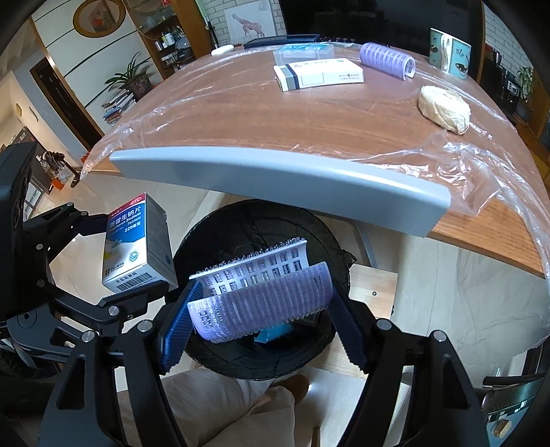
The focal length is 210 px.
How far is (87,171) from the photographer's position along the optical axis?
26.4 cm

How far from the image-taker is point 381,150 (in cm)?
12.1

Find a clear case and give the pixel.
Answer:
(304, 52)

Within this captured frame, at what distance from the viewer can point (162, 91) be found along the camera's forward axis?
315mm

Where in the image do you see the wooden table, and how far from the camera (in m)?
[275, 113], 0.168 m

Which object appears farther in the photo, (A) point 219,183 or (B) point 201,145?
(B) point 201,145

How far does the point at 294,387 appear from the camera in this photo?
2.065 ft

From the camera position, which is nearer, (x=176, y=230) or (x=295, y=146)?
(x=295, y=146)

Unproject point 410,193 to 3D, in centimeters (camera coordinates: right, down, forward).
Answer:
(7.1, -1.8, 8.3)

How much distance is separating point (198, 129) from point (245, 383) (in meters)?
0.553

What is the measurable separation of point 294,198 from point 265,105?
0.115 m

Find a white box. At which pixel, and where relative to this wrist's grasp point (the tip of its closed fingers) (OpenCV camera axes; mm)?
(320, 74), offset (57, -199, 40)

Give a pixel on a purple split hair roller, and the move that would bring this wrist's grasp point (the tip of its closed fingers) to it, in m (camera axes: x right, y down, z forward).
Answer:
(261, 303), offset (-0.002, -0.004, -0.038)

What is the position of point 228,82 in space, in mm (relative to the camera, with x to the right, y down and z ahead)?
(-51, -209, 240)

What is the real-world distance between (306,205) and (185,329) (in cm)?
9.7

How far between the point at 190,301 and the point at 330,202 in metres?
0.093

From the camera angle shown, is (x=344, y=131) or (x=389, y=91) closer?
(x=344, y=131)

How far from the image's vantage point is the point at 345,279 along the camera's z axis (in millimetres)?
218

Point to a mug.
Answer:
[449, 55]

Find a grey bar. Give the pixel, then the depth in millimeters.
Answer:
(275, 172), 113 millimeters

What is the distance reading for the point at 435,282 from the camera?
721 mm

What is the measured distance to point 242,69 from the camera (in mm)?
261

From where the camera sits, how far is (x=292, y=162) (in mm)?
106
